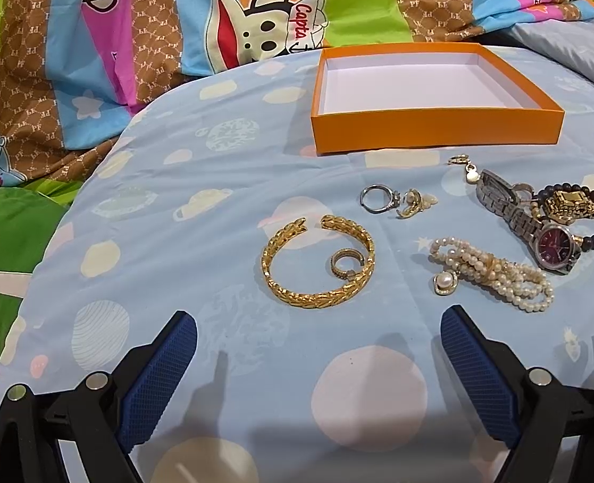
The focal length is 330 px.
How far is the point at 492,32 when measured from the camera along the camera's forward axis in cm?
42.5

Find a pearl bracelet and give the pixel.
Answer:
(491, 274)

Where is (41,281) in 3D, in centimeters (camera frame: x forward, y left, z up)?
(20.4, 20.6, -3.6)

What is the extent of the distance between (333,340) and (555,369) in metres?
0.10

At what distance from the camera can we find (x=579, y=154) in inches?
7.33

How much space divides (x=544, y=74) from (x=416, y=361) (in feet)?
1.42

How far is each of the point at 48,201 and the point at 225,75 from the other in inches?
13.51

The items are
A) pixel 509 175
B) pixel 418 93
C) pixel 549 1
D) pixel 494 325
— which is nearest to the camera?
pixel 494 325

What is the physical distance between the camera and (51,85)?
0.40 meters

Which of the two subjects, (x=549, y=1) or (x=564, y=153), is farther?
(x=549, y=1)

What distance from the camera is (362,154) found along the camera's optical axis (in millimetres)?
232

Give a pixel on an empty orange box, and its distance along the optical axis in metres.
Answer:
(432, 131), 0.214 metres

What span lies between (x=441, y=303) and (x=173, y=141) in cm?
28.8

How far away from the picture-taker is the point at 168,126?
339 mm

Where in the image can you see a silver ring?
(376, 199)

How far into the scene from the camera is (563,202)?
0.15 m

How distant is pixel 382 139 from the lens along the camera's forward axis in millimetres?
226

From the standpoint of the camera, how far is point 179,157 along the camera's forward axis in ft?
0.93

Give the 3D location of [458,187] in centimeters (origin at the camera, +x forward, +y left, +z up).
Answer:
(19.1, -10.4, 3.4)

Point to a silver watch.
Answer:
[534,223]

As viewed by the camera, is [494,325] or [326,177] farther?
[326,177]

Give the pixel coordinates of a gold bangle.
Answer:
(316, 264)
